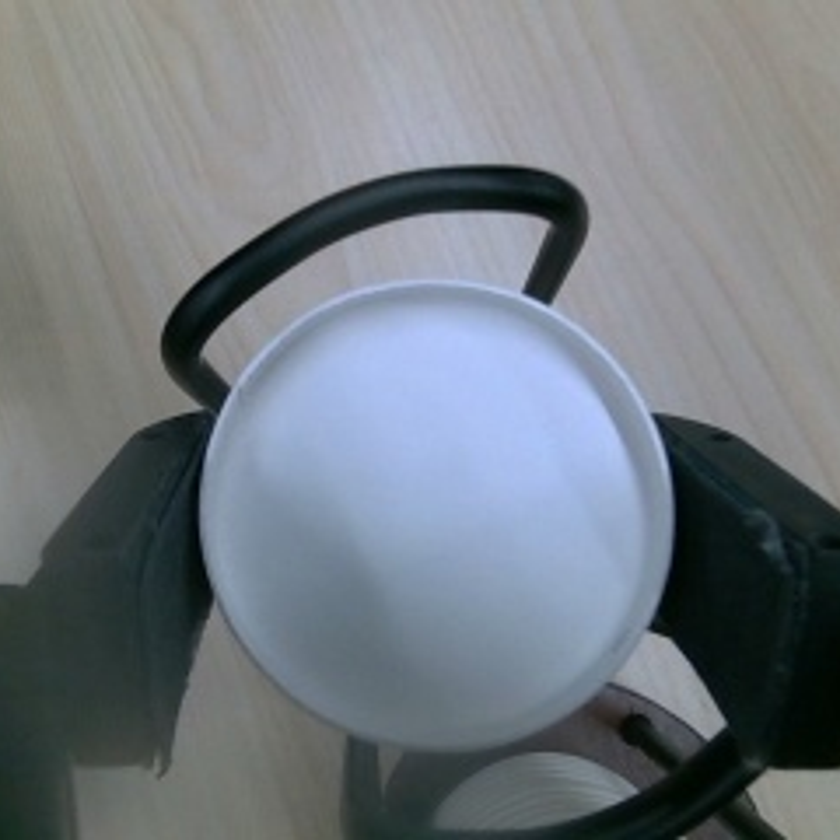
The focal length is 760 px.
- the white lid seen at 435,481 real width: 0.050 metres
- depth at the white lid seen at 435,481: 0.082 metres
